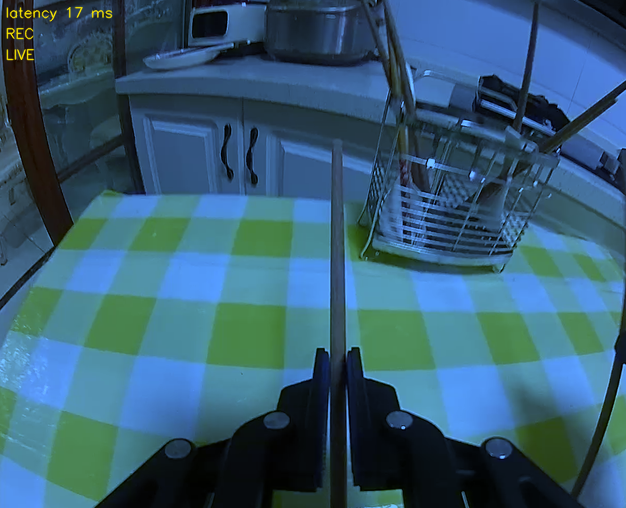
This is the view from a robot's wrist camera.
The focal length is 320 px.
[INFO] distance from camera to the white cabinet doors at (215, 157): 67.3 centimeters
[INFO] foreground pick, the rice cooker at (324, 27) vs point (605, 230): point (605, 230)
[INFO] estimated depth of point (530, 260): 33.3 centimeters
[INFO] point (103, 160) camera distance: 83.4 centimeters
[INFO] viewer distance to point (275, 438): 7.0 centimeters
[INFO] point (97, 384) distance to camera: 18.3 centimeters
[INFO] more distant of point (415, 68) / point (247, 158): point (415, 68)
